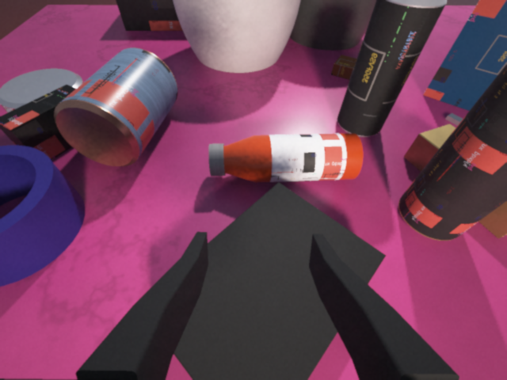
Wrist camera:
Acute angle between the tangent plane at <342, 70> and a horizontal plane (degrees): 89
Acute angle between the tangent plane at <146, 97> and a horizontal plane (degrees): 61
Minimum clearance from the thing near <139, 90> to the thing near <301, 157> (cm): 6.2
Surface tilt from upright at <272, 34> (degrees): 11
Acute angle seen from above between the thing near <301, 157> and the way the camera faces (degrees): 85
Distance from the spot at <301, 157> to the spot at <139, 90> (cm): 16.2
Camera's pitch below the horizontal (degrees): 51
